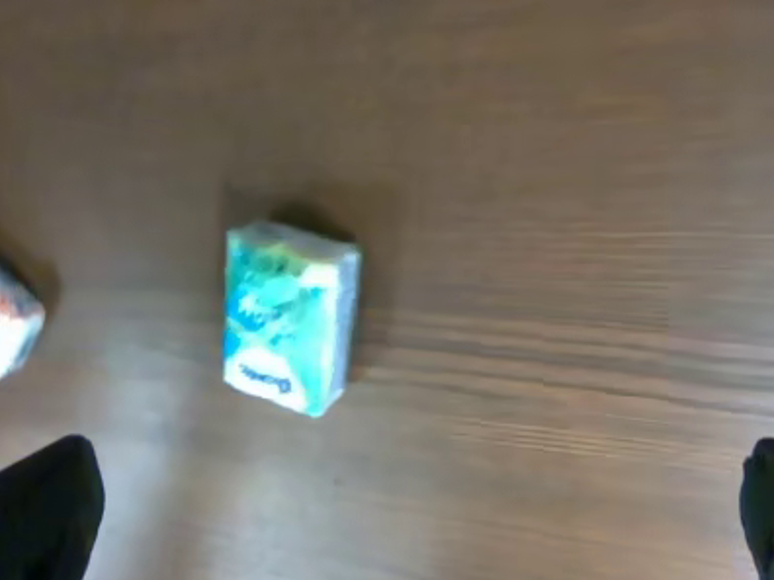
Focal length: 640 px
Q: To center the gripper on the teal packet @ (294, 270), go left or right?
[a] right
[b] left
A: b
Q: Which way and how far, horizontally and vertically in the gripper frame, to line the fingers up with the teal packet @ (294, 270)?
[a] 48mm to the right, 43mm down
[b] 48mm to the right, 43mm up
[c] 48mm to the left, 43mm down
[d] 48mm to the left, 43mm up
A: c
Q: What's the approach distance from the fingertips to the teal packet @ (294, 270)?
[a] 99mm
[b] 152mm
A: b
